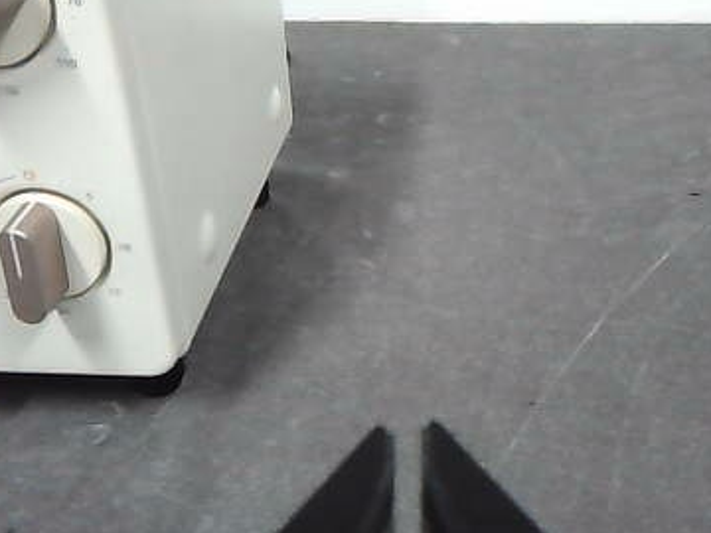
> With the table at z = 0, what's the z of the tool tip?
4.9 in
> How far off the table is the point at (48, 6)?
5.8 in
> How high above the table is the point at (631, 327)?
0.0 in
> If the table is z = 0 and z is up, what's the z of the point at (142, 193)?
3.7 in
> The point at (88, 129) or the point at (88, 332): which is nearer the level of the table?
the point at (88, 332)
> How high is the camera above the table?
8.4 in
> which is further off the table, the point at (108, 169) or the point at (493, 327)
the point at (108, 169)
